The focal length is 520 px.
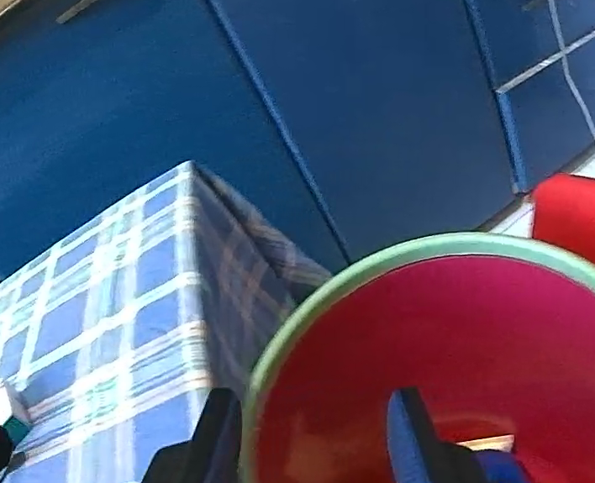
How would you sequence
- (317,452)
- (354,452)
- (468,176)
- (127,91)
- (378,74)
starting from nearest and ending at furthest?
(317,452) → (354,452) → (127,91) → (378,74) → (468,176)

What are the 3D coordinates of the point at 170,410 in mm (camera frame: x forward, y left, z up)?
(240, 64, -83)

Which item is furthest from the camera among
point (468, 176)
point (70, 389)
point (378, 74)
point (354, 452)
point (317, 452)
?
point (468, 176)

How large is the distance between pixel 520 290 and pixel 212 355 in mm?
199

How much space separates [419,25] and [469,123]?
0.681 feet

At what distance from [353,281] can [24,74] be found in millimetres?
506

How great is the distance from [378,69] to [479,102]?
220 millimetres

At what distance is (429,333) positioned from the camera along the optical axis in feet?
1.171

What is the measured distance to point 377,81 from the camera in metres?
0.762

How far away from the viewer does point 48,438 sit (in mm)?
268

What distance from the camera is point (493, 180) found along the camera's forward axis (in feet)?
3.094

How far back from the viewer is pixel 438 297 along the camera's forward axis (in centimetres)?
34.3

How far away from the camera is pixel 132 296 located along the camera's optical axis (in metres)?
0.336

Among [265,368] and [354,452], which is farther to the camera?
[354,452]

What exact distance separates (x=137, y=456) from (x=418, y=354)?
0.221 metres

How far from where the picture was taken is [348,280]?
334mm

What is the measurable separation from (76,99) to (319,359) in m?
0.483

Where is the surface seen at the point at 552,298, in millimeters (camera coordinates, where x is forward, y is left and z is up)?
(299, -162, -35)

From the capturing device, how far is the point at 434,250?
33.2 centimetres

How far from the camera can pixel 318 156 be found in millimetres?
779

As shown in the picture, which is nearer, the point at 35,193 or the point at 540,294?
the point at 540,294

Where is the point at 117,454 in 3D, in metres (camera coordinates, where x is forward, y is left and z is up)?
(0.233, 0.092, -0.106)

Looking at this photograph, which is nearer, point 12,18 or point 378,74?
point 12,18
